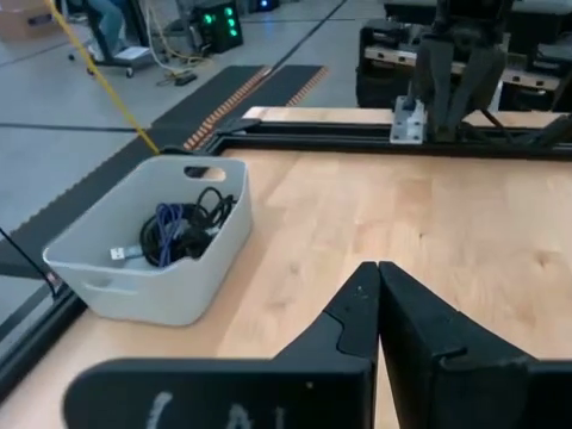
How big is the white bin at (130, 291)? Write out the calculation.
Actual span ≈ 21.2 cm
Edge pixels: (92, 309), (247, 172)
Span in pixels = √((247 − 92)² + (309 − 172)²) = 207 px
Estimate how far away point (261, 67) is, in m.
3.813
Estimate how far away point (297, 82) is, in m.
3.364
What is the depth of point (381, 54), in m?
0.357
